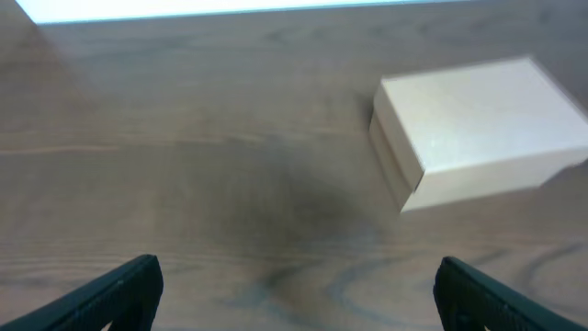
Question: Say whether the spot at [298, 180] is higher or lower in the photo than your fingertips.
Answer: higher

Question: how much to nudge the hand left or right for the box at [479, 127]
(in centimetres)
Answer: 19.2 cm right

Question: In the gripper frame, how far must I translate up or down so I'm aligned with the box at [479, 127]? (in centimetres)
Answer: 2.9 cm down

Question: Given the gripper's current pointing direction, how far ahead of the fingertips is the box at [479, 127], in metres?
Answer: 0.229 m

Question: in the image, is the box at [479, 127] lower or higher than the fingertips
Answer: higher

